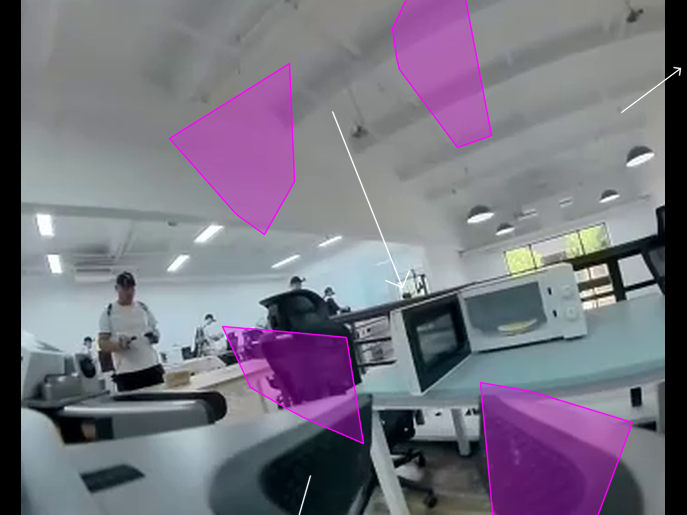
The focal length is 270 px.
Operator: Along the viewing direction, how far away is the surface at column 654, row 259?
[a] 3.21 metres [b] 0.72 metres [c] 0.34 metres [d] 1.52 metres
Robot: [b]
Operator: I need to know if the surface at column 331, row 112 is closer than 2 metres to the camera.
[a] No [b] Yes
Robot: [a]
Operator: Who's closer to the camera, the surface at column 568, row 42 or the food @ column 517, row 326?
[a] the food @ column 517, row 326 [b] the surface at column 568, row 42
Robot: [a]
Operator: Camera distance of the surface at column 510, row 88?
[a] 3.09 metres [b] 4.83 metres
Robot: [a]
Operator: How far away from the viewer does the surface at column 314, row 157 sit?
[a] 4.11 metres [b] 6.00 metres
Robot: [a]
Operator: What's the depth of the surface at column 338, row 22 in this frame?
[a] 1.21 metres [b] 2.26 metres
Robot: [b]
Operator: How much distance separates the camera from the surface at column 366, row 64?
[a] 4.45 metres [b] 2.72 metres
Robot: [b]
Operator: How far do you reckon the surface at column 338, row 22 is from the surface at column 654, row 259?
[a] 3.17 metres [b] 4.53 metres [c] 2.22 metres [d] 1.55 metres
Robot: [a]
